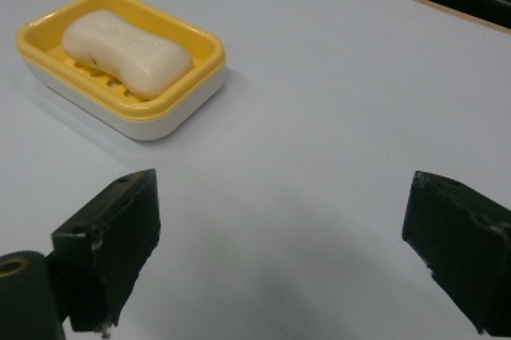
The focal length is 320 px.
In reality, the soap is 4 cm wide.
